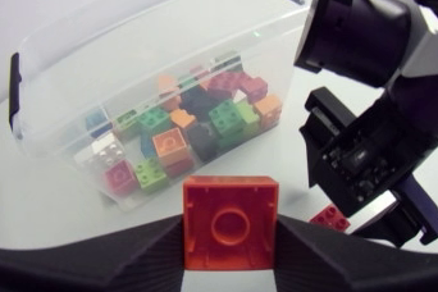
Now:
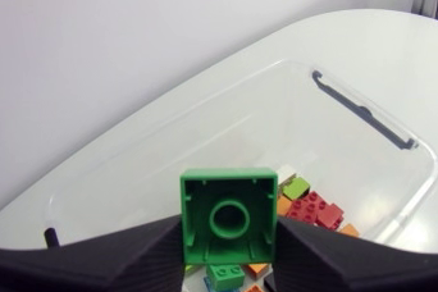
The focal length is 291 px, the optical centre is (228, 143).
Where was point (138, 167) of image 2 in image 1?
[90, 24]
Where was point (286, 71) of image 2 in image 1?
out of view
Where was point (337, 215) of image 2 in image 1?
[261, 86]
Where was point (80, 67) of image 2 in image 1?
out of view
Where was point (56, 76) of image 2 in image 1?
out of view
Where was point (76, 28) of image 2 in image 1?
out of view
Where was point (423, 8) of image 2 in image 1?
out of view
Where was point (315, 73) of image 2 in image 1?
out of view
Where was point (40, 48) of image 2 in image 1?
out of view
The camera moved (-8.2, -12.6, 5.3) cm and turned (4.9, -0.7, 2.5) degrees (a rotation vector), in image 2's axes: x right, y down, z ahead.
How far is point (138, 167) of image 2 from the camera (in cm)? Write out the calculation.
Same point in image 1: (90, 24)
Lens distortion: too large to triangulate
Depth: about 24.7 cm
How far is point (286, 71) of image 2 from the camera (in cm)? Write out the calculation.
Same point in image 1: out of view, so can't triangulate
Depth: about 28.2 cm
